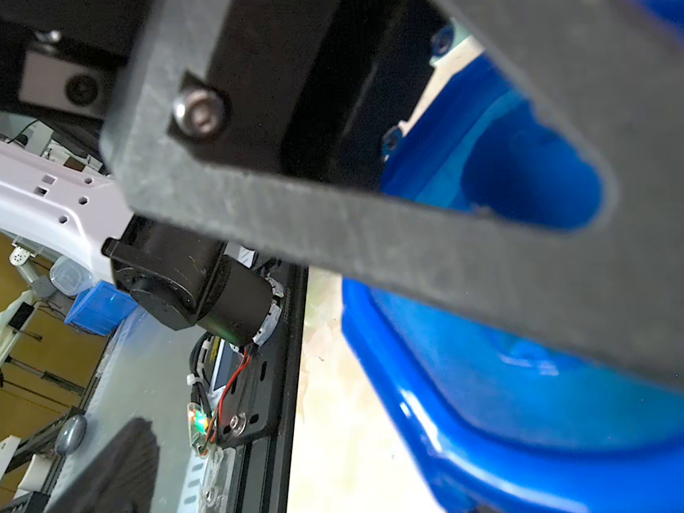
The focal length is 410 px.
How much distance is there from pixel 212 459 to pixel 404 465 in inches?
7.46

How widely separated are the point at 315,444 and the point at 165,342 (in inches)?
14.47

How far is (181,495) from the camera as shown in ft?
1.198

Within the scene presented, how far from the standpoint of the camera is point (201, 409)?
37.9 centimetres

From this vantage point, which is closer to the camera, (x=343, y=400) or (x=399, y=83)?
(x=399, y=83)

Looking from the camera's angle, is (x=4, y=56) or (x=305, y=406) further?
(x=305, y=406)

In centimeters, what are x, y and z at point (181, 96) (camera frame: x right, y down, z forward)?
(-2.4, -2.2, 5.7)

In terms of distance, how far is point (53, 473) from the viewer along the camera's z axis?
0.649 m

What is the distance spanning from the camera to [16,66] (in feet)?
0.197

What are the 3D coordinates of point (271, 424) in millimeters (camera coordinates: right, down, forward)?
(-54, 113, 316)

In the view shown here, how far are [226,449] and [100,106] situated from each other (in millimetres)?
326

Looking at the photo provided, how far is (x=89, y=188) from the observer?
0.292m

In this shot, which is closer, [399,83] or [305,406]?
[399,83]

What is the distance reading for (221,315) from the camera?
1.124ft

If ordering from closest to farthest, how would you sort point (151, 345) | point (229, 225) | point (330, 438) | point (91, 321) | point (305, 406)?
point (229, 225), point (330, 438), point (305, 406), point (151, 345), point (91, 321)

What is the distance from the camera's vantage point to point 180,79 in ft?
0.186

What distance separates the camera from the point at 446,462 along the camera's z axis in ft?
0.229

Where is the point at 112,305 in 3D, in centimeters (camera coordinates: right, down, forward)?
(-42.7, 8.3, 73.9)

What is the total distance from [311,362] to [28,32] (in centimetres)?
29.5

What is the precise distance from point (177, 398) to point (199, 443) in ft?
0.433

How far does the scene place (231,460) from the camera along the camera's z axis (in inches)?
13.26

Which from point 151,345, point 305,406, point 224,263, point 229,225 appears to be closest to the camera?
point 229,225

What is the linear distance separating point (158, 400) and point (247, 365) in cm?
20.0
